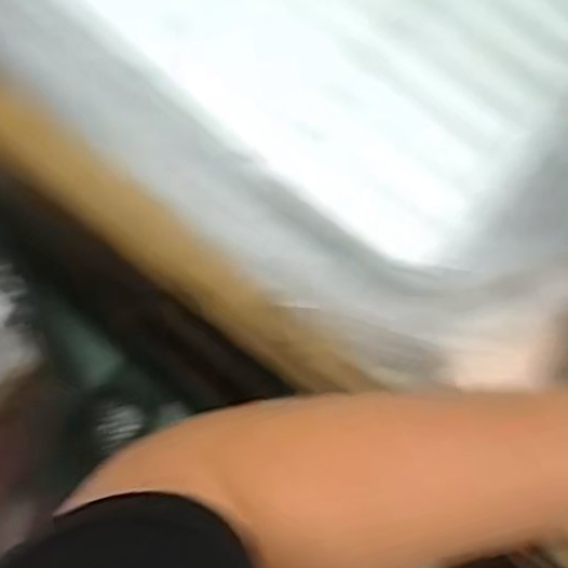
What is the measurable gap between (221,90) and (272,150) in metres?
0.048

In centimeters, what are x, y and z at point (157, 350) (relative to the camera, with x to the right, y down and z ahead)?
(-18.0, 9.0, 102.3)

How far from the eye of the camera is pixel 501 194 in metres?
0.419

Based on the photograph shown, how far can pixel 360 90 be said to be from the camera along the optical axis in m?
0.432

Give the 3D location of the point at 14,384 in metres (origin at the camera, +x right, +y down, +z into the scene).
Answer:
(-0.229, 0.085, 0.607)

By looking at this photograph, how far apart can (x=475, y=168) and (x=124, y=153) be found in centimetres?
20.4

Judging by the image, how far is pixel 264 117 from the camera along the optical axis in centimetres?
41.9

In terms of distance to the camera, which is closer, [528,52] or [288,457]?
[288,457]

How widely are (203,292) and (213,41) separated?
15.3 centimetres

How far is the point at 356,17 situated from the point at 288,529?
0.297m

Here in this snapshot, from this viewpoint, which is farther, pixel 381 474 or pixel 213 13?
pixel 213 13

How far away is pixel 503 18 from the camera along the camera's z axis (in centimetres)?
45.4

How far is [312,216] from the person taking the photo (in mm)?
413

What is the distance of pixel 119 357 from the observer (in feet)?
3.415

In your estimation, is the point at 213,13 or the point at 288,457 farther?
the point at 213,13

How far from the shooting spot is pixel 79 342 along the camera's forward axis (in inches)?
40.81

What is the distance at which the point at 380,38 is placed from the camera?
0.439 metres

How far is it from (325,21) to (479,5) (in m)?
0.098

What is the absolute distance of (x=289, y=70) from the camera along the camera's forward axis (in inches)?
16.85

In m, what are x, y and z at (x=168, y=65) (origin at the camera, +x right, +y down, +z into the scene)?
(-0.069, -0.131, 0.417)

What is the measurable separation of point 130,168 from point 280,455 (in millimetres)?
210
